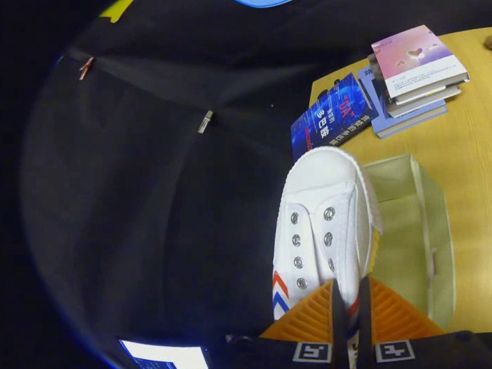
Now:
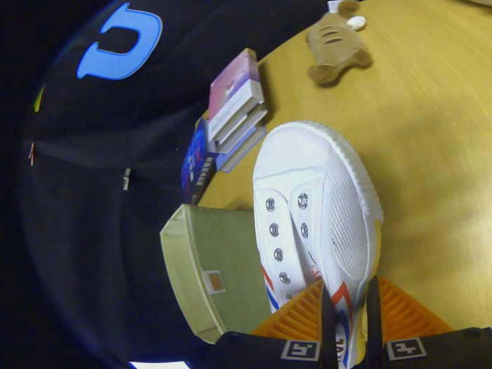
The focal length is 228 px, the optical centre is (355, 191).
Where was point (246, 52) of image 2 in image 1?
[425, 28]
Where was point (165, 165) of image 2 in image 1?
[253, 119]
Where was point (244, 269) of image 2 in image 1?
[439, 247]
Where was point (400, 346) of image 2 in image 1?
on the gripper
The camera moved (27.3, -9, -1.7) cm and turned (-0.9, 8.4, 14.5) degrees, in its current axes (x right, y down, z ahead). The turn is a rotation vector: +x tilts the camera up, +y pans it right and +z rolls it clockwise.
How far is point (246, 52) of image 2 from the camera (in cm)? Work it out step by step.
In image 1: (425, 28)
Lens distortion: too large to triangulate
Depth by eye ≈ 43.1 cm
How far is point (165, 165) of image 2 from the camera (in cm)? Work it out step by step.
In image 1: (253, 119)
Lens distortion: too large to triangulate
Depth by eye ≈ 80.7 cm
